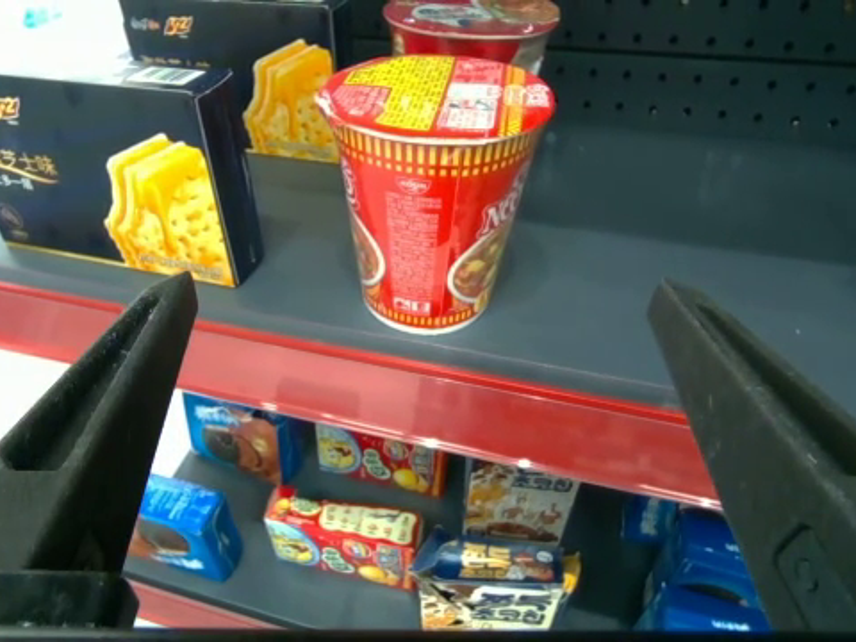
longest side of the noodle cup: 11 centimeters.
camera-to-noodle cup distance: 21 centimeters.
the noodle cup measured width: 7 centimeters.
